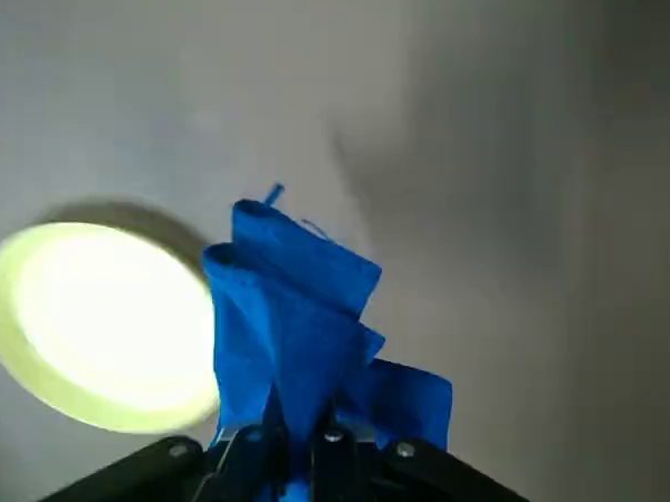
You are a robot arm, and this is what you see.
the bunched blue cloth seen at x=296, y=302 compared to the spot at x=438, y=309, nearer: The bunched blue cloth seen at x=296, y=302
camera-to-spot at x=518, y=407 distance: 34.0 cm
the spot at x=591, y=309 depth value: 30.3 cm
